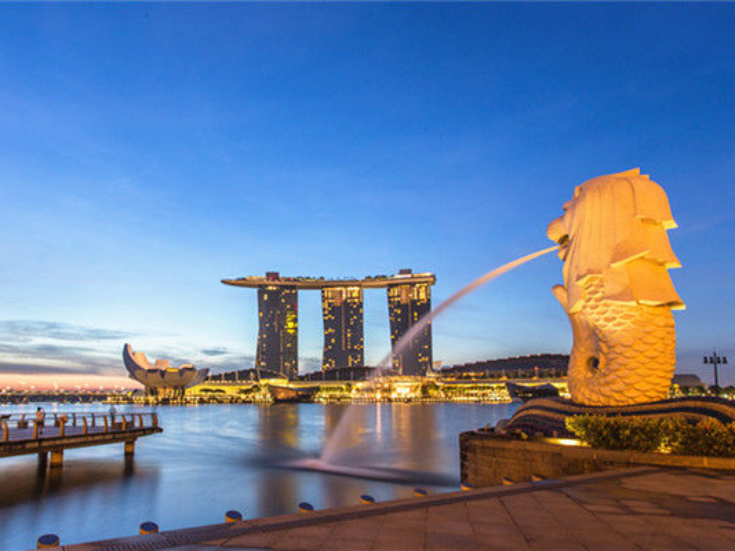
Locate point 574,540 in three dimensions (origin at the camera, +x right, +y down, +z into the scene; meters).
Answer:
(2.14, 2.75, 5.49)

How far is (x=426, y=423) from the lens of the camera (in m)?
56.5

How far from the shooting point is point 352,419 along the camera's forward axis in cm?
6466

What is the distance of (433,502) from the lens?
23.7ft

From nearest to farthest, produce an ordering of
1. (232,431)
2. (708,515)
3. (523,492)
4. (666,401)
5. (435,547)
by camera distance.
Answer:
(435,547) → (708,515) → (523,492) → (666,401) → (232,431)

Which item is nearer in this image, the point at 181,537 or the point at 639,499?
the point at 181,537

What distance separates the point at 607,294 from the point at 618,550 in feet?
36.1

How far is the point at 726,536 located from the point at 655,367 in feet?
31.6

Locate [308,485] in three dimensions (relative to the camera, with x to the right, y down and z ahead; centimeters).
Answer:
(-235, 834, 2121)

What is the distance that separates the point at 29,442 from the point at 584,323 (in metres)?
19.1

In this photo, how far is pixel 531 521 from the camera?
6288mm

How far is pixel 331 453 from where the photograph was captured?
32.1 meters

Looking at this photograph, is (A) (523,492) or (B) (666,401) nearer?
(A) (523,492)

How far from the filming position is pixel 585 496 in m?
7.75

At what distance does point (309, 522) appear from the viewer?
6.09 meters

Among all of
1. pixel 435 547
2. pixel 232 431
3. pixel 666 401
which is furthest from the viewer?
pixel 232 431

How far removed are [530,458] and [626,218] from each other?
297 inches

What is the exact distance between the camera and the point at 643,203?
1545 centimetres

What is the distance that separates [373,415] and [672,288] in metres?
62.5

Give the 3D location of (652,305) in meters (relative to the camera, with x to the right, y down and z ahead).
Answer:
(7.95, 0.83, 14.73)

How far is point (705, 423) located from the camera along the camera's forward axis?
11.2 metres

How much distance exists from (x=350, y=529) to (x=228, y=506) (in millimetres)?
14717

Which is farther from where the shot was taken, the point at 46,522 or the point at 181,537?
the point at 46,522
